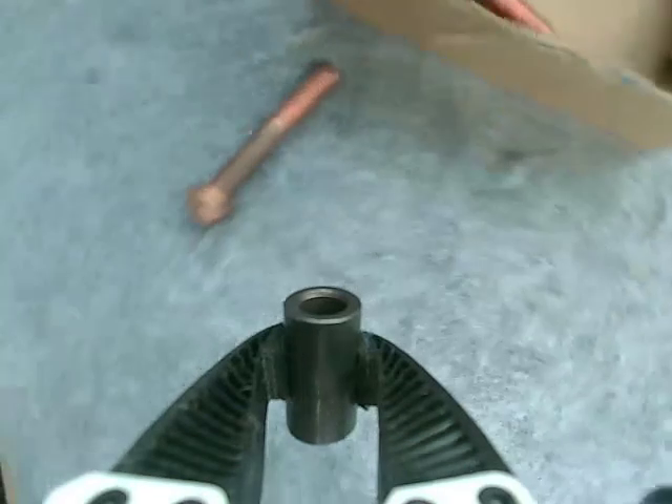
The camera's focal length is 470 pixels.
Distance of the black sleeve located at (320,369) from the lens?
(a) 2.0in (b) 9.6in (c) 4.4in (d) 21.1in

(c) 4.4in

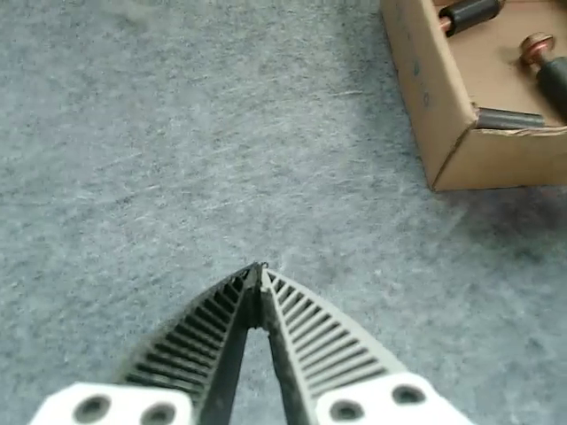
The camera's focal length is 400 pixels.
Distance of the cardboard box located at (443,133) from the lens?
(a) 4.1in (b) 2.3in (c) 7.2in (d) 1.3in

(c) 7.2in

